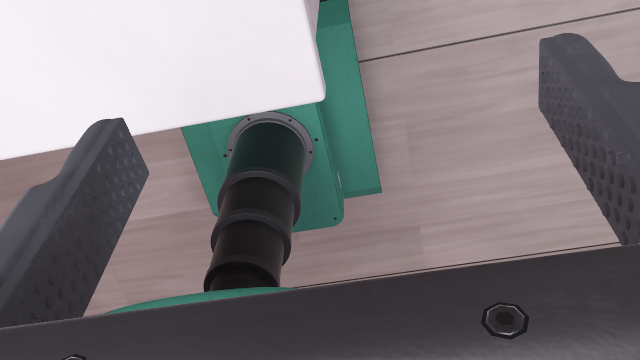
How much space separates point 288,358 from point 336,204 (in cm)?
130.0

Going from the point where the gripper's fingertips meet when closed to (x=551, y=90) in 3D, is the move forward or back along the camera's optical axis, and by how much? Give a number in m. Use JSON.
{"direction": "back", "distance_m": 0.020}

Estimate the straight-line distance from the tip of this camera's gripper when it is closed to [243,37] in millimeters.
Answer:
531

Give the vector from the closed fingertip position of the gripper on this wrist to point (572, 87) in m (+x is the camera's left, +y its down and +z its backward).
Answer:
(-0.052, -0.001, 0.033)

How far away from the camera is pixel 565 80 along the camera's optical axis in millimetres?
123

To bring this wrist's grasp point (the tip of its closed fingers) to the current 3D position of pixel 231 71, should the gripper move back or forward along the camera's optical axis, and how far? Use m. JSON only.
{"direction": "forward", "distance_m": 0.524}

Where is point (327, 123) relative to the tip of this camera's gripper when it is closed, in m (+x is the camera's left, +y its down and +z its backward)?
(-0.016, -0.119, -1.203)

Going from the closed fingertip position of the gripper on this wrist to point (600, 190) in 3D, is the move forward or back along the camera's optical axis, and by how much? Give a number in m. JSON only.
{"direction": "back", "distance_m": 0.041}

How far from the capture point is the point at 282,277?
5.924 feet

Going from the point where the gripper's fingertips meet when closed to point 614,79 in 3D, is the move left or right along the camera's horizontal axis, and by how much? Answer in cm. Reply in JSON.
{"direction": "right", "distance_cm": 5.9}

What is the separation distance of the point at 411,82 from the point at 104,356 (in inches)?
56.07

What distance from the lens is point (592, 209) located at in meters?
1.634

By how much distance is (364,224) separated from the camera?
1.684 m

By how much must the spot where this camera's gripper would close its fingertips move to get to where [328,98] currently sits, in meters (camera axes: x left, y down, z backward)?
(-0.018, -0.176, -1.176)

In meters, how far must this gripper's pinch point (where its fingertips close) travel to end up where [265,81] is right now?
0.544

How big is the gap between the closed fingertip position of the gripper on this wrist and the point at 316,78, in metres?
0.537

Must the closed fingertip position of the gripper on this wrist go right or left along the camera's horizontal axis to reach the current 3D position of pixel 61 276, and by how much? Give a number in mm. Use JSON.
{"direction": "left", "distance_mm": 56}

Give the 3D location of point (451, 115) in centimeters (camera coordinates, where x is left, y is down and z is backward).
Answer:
(-35.2, -17.2, -148.6)

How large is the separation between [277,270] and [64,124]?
15.20 inches

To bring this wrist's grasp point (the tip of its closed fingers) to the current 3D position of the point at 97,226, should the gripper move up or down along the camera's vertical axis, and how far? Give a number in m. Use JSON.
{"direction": "down", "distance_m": 0.030}
